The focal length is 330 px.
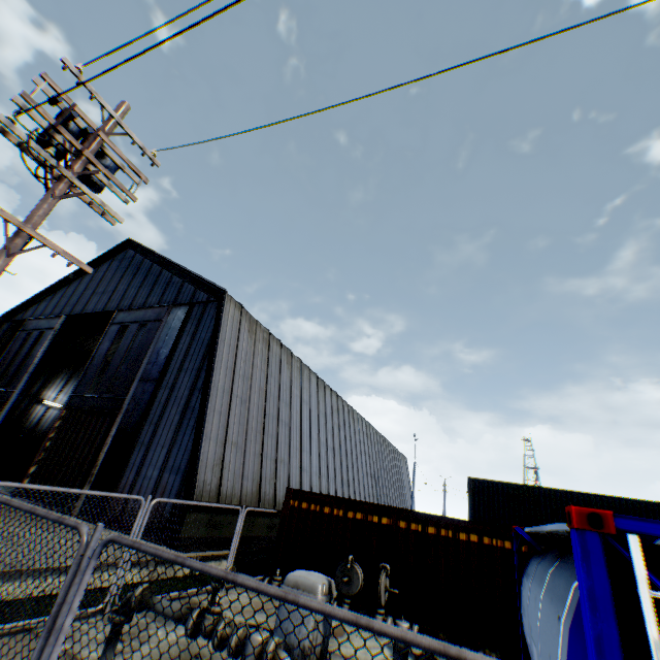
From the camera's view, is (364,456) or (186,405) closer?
(186,405)

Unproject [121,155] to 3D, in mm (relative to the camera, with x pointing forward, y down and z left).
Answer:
(7273, -3853, 4603)

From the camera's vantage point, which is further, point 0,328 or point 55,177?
point 0,328

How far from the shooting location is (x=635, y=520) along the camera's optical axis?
207cm

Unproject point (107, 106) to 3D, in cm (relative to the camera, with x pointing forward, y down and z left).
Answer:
(706, -478, 475)

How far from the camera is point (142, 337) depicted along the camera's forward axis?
1808 cm

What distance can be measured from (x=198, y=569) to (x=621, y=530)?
298 centimetres

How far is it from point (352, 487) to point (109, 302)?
22870mm

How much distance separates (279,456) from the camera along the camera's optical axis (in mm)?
18141

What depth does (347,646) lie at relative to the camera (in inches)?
294

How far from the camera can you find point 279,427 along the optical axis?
1889cm

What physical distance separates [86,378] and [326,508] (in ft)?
50.1

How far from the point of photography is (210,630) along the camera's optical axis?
4.04 metres

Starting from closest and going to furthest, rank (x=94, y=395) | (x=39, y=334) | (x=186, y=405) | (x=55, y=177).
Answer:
(x=55, y=177), (x=186, y=405), (x=94, y=395), (x=39, y=334)

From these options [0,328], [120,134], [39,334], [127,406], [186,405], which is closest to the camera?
[120,134]

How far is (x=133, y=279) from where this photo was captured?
863 inches

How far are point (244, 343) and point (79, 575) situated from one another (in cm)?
1483

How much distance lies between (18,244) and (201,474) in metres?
9.87

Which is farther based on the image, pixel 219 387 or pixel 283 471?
pixel 283 471

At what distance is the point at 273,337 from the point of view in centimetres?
2083

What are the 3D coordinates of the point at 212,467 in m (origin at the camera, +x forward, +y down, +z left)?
(13.23, 5.52, 4.69)

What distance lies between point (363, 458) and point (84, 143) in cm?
3159

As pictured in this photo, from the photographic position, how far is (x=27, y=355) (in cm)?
2342
